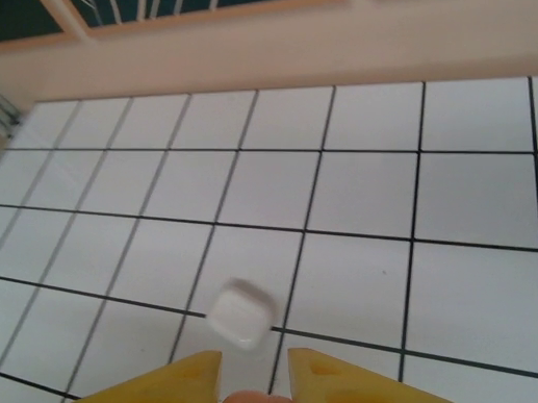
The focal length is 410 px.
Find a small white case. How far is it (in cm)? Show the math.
Pixel: (239, 315)
Opposite edges: (215, 298), (270, 330)
Apparent size = sqrt((270 - 215)^2 + (330 - 298)^2) = 64 px
Actual size: about 5.8 cm
Distance = focal length * actual size / apparent size = 410 * 5.8 / 64 = 37.2 cm
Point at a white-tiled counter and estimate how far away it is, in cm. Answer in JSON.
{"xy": [456, 227], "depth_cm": 36.2}
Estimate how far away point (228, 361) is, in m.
0.364
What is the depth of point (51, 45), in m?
0.565
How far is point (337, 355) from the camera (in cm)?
33.9
